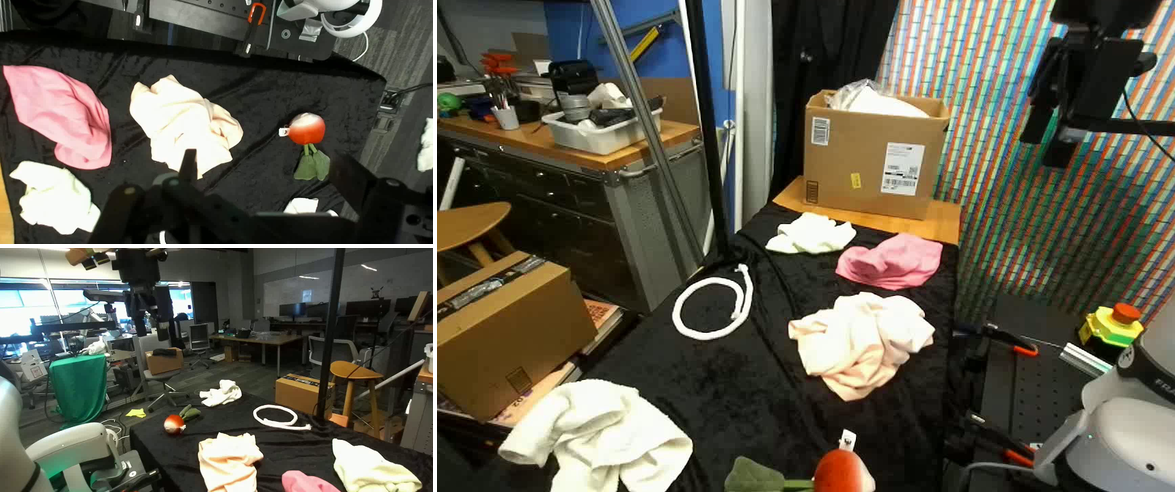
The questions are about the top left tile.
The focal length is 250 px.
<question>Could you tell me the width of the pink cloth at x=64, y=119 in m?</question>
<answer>0.135</answer>
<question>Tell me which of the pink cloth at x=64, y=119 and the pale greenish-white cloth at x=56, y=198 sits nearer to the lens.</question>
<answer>pink cloth</answer>
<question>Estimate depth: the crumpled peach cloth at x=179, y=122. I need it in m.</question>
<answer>0.537</answer>
